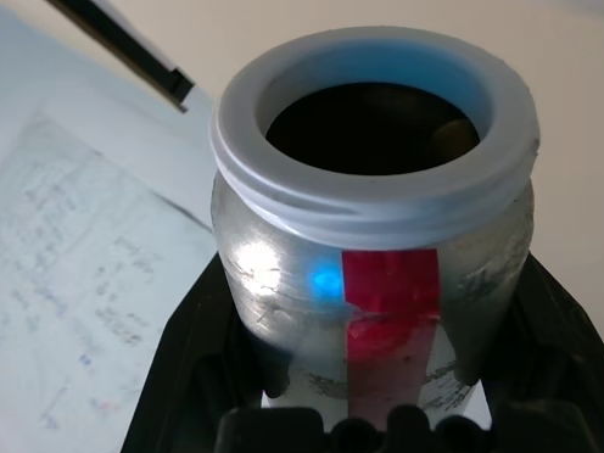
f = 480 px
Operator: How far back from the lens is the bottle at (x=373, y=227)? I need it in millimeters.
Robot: 61
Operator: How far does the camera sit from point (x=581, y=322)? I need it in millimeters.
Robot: 80
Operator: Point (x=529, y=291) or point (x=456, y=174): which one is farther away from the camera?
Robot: point (x=529, y=291)
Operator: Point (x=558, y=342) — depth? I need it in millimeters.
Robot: 76
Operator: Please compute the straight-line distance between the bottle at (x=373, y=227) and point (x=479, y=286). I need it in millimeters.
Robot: 21
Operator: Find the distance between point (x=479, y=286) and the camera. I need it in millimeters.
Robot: 70
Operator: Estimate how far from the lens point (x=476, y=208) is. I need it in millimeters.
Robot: 63
